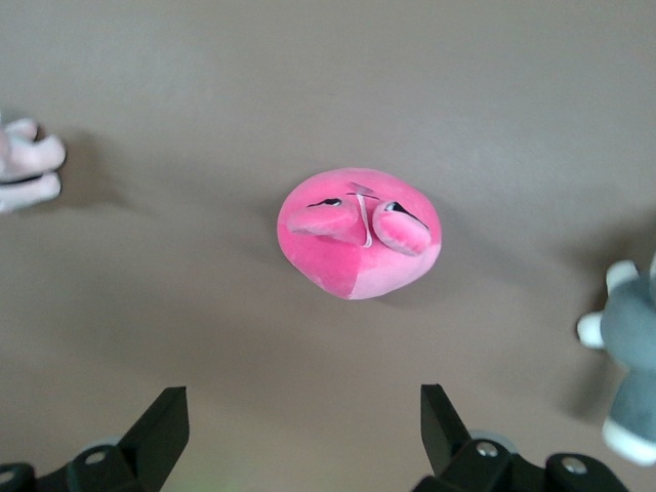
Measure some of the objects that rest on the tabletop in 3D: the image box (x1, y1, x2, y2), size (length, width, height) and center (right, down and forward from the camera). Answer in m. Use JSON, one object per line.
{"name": "pink plush toy", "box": [278, 168, 442, 299], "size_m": [0.174, 0.138, 0.195], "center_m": [0.032, -0.017, 0.436]}

